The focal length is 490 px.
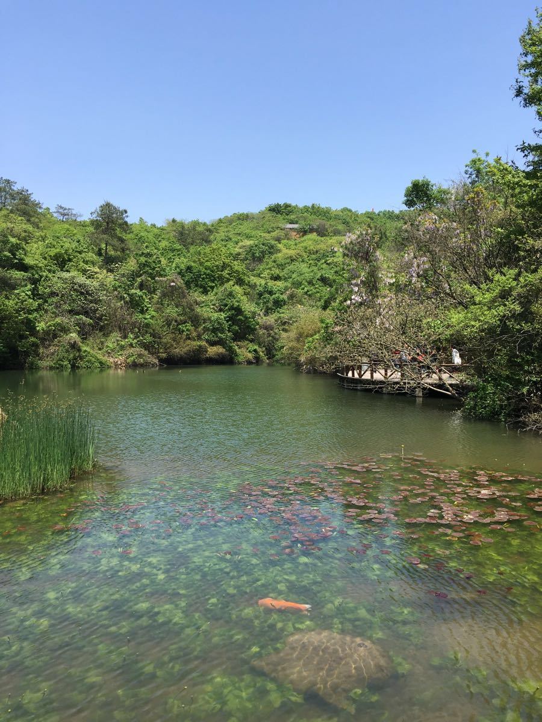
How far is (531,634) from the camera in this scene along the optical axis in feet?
13.2

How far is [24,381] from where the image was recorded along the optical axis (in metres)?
26.2

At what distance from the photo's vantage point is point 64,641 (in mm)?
3961

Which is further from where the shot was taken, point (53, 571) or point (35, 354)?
point (35, 354)

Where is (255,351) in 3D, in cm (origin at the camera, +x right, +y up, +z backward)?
(-173, 101, -5262)

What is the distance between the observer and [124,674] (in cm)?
355

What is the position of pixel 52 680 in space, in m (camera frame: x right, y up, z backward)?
(-1.57, -2.29, -3.49)

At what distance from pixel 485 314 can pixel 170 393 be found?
14337 mm

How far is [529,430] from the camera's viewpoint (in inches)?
514

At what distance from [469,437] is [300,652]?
990 centimetres

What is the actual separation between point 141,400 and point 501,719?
58.3 feet

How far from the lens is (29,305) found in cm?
3603

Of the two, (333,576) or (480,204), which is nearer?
(333,576)

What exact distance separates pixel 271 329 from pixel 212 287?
9104 millimetres

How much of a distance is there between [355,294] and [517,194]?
14.9 m

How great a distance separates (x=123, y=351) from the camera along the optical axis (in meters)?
40.5

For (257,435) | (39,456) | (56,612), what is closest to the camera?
(56,612)

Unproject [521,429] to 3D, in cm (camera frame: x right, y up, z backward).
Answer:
(679, -186, -1320)

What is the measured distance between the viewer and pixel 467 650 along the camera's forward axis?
3816 mm

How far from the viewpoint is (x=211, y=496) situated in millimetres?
7832

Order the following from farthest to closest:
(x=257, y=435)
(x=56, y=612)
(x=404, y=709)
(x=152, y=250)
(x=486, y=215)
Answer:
1. (x=152, y=250)
2. (x=486, y=215)
3. (x=257, y=435)
4. (x=56, y=612)
5. (x=404, y=709)

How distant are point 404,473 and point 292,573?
4548 mm

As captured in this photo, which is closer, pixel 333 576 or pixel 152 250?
pixel 333 576
